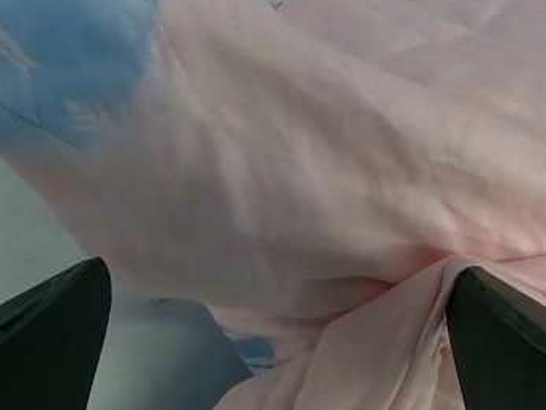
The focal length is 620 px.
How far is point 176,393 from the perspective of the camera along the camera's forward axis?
32.2 cm

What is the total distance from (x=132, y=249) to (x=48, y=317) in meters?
0.079

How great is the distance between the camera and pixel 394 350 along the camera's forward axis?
16.5cm

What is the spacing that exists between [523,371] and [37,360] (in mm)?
82

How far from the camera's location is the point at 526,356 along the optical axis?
0.096 meters

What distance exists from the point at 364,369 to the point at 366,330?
1.1 cm

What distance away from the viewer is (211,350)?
330mm

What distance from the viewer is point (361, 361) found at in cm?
17.4

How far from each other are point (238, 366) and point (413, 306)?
7.81 inches

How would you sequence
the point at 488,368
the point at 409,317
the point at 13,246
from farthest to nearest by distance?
the point at 13,246 > the point at 409,317 > the point at 488,368

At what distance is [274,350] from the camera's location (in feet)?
0.682

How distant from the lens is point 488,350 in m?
0.115

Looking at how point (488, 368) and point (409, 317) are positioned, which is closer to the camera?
point (488, 368)

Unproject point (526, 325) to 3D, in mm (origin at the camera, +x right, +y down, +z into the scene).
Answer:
(41, 19, 99)

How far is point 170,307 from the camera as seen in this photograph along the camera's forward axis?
312mm

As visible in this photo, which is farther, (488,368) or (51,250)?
(51,250)

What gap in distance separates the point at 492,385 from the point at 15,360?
0.084m

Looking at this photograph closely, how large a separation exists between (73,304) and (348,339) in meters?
0.082

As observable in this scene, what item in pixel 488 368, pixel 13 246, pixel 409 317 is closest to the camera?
pixel 488 368

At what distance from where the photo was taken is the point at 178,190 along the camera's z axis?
0.181 meters

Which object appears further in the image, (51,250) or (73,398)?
(51,250)

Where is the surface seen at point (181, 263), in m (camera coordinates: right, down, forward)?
(-0.028, 0.018, 0.193)

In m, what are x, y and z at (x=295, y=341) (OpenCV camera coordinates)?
(0.007, 0.044, 0.202)
